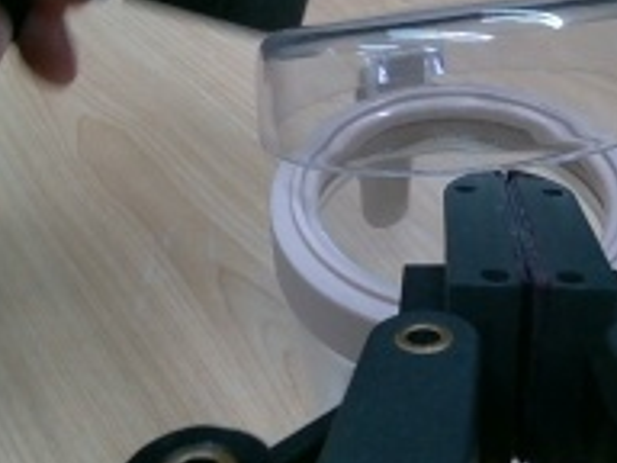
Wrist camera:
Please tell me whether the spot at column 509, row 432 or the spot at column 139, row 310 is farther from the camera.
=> The spot at column 139, row 310
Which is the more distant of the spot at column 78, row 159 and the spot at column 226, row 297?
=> The spot at column 78, row 159
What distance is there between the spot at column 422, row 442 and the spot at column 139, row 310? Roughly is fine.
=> 21cm
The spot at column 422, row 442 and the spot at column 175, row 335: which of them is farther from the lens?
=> The spot at column 175, row 335
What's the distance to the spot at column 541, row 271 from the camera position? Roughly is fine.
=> 8cm
